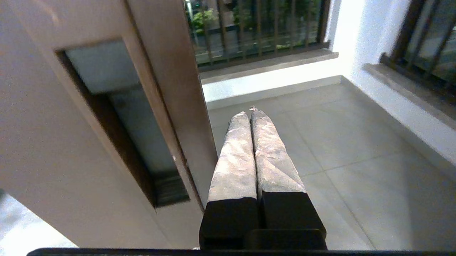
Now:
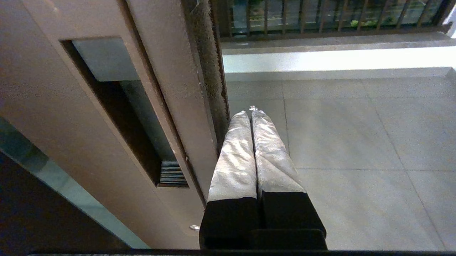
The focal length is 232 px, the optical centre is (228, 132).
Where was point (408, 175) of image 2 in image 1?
[326, 175]
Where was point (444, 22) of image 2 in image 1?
[324, 41]
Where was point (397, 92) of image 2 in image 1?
[305, 102]
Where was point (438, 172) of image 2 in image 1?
[349, 165]
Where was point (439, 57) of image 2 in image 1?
[330, 68]
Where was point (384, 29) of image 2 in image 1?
[283, 51]
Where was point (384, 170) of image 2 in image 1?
[306, 176]
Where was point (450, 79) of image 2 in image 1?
[343, 85]
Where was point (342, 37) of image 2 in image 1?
[250, 64]
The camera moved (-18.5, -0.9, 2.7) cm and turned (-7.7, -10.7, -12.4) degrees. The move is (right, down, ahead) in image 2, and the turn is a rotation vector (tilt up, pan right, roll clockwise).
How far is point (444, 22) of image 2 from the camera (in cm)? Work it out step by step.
Match in image 1: (324, 41)
Lens distortion: small
With the camera's turn undone = (324, 41) rotated by (7.7, 10.7, 12.4) degrees = (413, 22)
Parallax in x = 413 - 444 = -31 px
Pixels from centre = 413 - 228 = 185 px
Depth = (focal length * move right - pixels from centre * move ahead) / parallax = (232 * (-18.5) - 185 * 2.7) / (-31) = (-4292 - 499.5) / (-31) = -4791.5 / (-31) = 154.6 cm
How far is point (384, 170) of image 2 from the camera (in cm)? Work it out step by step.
Match in image 1: (306, 176)
Lens distortion: small
With the camera's turn undone = (306, 176) rotated by (7.7, 10.7, 12.4) degrees = (346, 168)
Parallax in x = 346 - 384 = -38 px
Pixels from centre = 346 - 228 = 118 px
Depth = (focal length * move right - pixels from centre * move ahead) / parallax = (232 * (-18.5) - 118 * 2.7) / (-38) = (-4292 - 318.6) / (-38) = -4610.6 / (-38) = 121.3 cm
